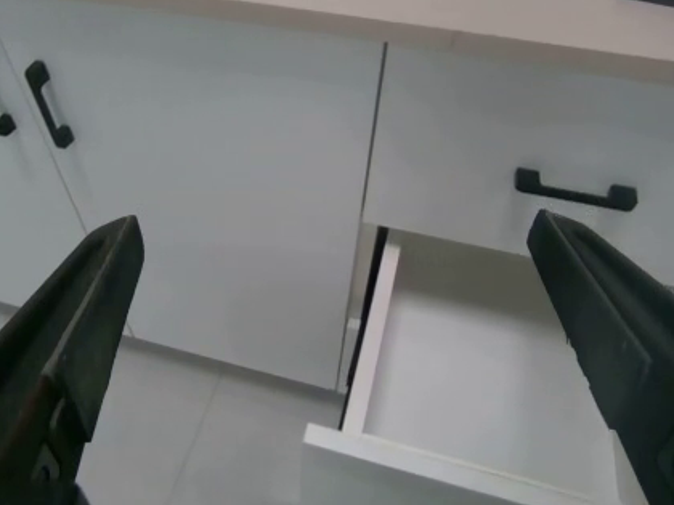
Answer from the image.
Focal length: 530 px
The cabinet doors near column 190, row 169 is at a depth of 0.604 m.
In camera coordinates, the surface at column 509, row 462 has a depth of 0.630 m.
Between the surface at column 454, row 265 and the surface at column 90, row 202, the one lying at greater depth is the surface at column 454, row 265.
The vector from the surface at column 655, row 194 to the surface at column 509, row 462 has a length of 0.338 m.
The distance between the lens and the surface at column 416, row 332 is 0.732 m.
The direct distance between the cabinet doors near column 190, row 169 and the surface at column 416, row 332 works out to 0.372 m.
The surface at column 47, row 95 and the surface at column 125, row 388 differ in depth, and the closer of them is the surface at column 47, row 95.
